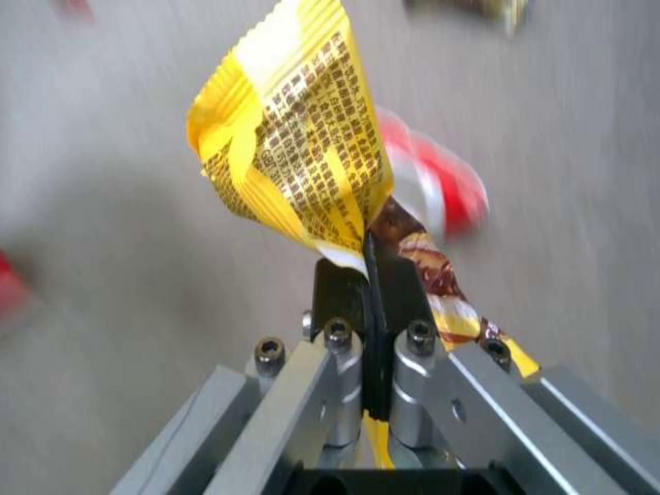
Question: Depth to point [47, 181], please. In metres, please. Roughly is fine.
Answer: 0.34 m

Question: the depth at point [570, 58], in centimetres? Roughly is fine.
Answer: 46 cm

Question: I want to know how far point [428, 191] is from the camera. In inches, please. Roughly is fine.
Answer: 13 in

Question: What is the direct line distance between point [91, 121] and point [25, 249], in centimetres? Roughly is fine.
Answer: 12 cm

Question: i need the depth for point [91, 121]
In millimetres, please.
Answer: 368 mm

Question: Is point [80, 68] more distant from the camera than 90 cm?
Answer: No

